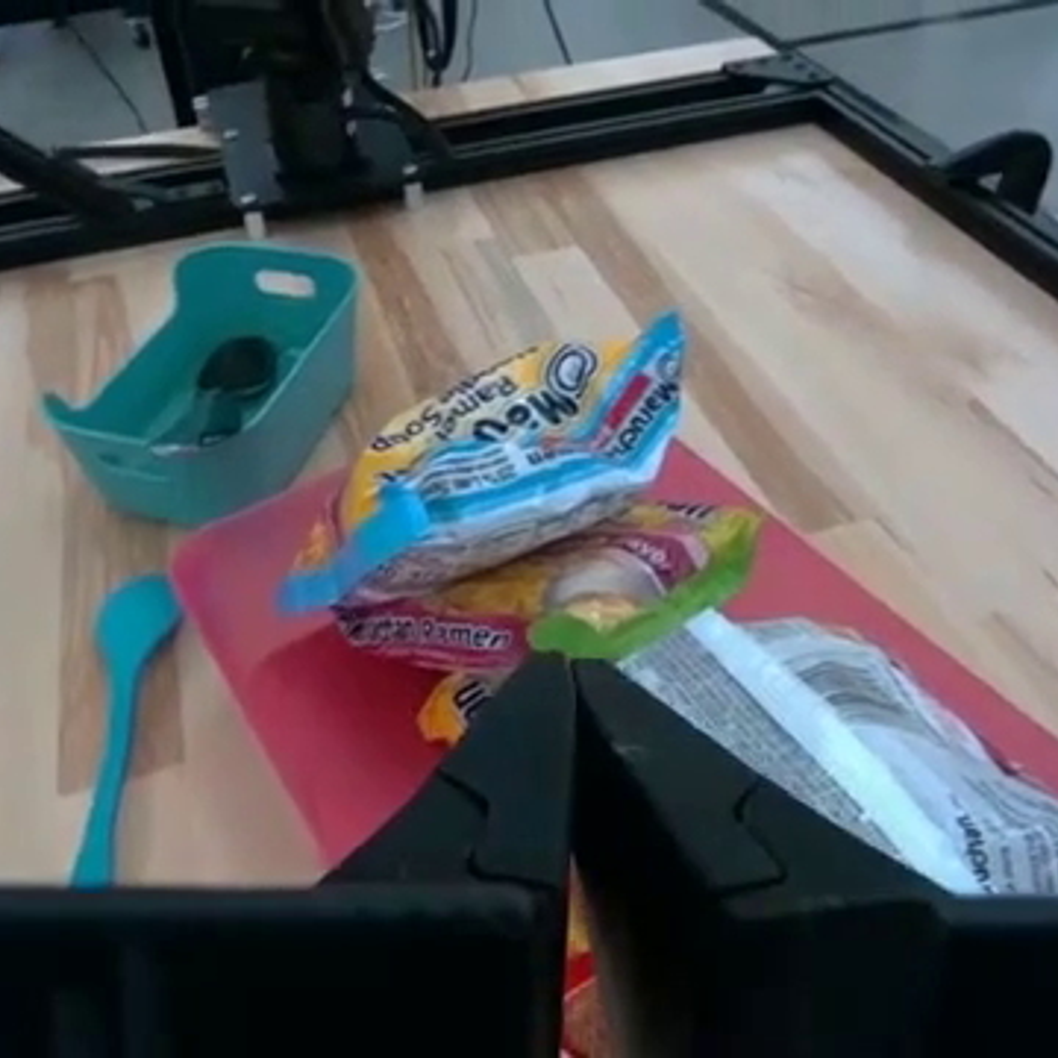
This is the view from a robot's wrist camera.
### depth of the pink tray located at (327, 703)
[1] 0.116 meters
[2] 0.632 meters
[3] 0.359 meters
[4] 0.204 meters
3

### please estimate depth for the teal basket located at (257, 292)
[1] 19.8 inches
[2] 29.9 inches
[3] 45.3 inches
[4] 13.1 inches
1

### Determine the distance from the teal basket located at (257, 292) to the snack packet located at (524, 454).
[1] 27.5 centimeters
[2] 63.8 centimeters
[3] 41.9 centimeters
1

